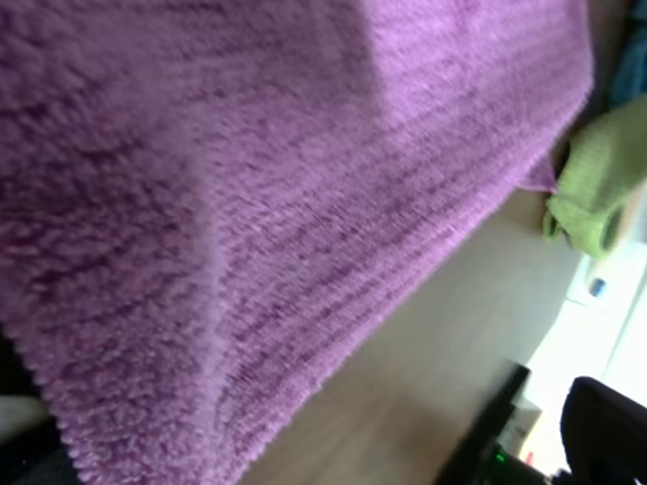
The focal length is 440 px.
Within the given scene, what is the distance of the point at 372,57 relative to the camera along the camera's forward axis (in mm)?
120

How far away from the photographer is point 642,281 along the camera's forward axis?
8.462 ft

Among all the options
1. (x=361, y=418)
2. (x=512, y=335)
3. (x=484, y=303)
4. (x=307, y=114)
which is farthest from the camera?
(x=512, y=335)

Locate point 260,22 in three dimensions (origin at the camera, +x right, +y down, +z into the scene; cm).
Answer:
(-1.3, -4.4, 8.9)

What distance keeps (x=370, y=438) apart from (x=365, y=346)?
0.07 metres

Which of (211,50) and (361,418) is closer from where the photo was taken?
(211,50)

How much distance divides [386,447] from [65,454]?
0.22 meters

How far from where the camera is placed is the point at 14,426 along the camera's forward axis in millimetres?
80

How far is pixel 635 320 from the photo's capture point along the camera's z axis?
8.638ft

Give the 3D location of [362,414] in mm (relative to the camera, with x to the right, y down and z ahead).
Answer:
(19, 82, 208)

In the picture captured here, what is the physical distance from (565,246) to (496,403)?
23.5cm

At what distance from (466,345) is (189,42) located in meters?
0.30

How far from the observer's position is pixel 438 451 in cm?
38.4

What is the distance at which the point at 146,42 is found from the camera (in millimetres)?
73

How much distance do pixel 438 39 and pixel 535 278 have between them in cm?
40.7

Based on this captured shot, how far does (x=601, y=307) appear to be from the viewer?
108.91 inches

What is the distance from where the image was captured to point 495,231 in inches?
11.11

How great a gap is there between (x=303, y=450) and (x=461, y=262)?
134 millimetres

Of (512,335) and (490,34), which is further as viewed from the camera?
(512,335)

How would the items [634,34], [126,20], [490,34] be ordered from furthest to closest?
[634,34], [490,34], [126,20]

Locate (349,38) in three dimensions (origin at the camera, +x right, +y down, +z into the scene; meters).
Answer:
(0.007, -0.051, 0.110)

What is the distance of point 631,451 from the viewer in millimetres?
68

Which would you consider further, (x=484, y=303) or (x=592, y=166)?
(x=592, y=166)
